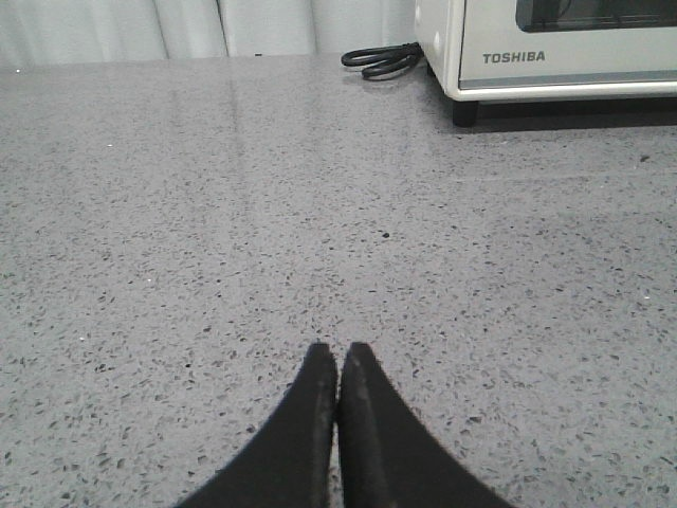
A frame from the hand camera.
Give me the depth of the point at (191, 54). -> It's 0.625 m away.
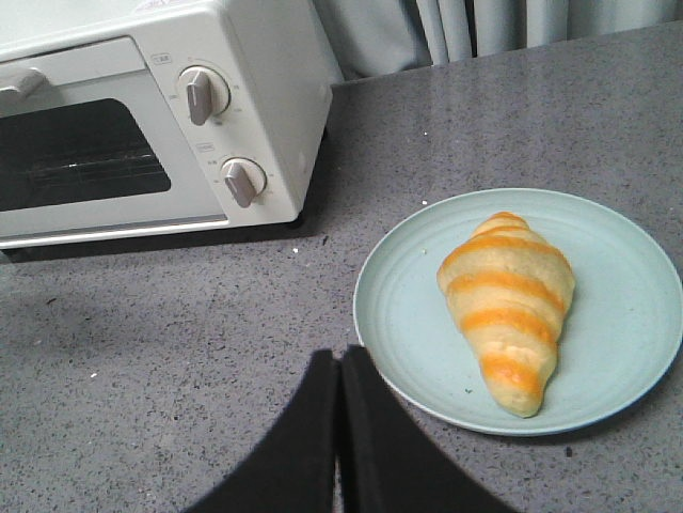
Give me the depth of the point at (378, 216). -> It's 0.460 m away.
